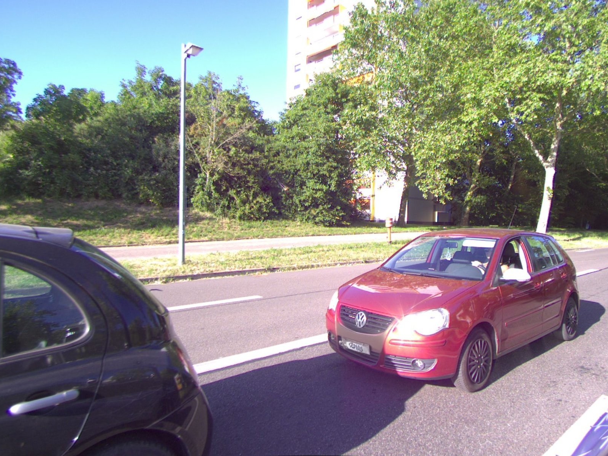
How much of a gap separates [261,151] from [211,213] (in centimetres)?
456

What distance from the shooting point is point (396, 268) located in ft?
14.6

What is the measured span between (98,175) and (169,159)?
12.0 feet

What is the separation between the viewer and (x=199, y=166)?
22741mm

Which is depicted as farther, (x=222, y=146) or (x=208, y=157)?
(x=222, y=146)

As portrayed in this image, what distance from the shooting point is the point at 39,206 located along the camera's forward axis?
18218 millimetres

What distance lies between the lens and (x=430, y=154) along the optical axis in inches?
941

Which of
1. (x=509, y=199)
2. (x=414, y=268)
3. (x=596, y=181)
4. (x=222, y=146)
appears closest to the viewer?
(x=414, y=268)

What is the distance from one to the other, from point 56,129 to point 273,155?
1162cm

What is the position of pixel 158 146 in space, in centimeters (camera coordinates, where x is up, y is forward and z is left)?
(448, 2184, 833)

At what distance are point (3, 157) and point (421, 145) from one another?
2326cm

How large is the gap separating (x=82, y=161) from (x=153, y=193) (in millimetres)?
3790

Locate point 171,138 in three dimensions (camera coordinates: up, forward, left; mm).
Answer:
(5167, 22710, 7879)

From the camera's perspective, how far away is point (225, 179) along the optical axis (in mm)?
21784

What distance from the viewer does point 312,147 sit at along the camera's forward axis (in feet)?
80.7

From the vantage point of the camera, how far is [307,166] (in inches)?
960

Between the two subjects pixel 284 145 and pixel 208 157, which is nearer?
pixel 208 157

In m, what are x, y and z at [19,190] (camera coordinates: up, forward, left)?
(1.78, 19.22, 14.16)

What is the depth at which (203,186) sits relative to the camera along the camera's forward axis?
2148 centimetres

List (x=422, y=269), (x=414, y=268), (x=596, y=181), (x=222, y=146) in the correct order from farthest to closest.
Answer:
(x=596, y=181) > (x=222, y=146) > (x=422, y=269) > (x=414, y=268)

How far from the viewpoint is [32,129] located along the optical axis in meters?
18.1

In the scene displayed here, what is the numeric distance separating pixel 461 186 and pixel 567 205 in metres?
21.1

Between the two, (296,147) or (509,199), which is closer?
(296,147)
